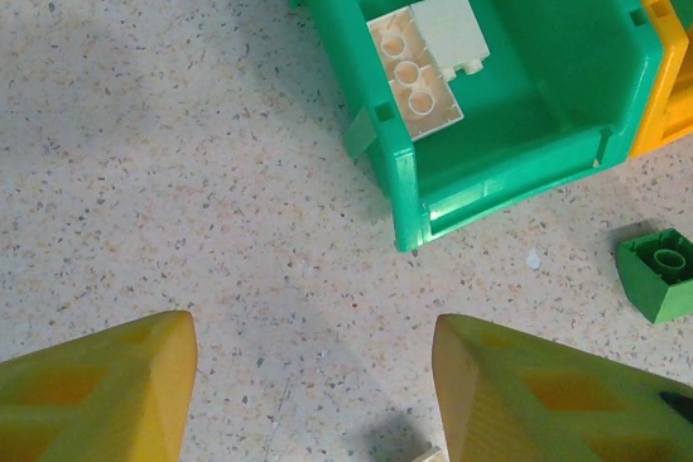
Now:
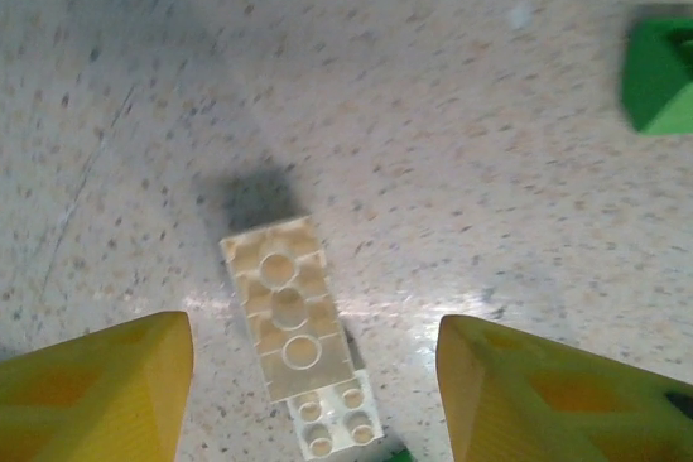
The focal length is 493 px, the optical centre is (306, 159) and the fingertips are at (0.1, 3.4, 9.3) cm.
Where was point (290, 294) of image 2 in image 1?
out of view
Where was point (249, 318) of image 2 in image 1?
out of view
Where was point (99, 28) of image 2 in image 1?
[260, 343]
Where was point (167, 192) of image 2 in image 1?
[326, 452]
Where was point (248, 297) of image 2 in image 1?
out of view
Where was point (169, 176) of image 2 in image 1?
[325, 439]
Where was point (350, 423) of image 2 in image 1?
out of view
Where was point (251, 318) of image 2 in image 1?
out of view
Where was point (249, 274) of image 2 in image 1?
out of view
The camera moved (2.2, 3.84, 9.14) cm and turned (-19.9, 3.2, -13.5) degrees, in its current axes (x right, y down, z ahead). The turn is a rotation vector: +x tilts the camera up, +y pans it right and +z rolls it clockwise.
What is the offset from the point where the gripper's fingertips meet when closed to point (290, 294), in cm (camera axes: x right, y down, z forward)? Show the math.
Same point in image 1: out of view, so can't triangulate
Depth by eye: about 16.5 cm
Right of the camera = (x - centre x) * depth / focal length = (290 - 306) * 16.5 / 493 = -0.5 cm
Down from the camera = (y - centre y) * depth / focal length = (294 - 159) * 16.5 / 493 = 4.5 cm
Offset = (right, down, depth) - fingertips = (-0.5, 4.5, 16.5) - (0.1, 3.4, 9.3) = (-0.6, 1.1, 7.2) cm
Is that point where the fingertips would close? no
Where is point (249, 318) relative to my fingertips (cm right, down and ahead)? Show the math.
Same point in image 1: out of view, so can't triangulate
Depth by eye: about 16.5 cm
Right of the camera = (x - centre x) * depth / focal length = (249 - 306) * 16.5 / 493 = -1.9 cm
Down from the camera = (y - centre y) * depth / focal length = (318 - 159) * 16.5 / 493 = 5.3 cm
Offset = (right, down, depth) - fingertips = (-1.9, 5.3, 16.5) - (0.1, 3.4, 9.3) = (-2.0, 1.9, 7.2) cm
Is that point where the fingertips would close? no
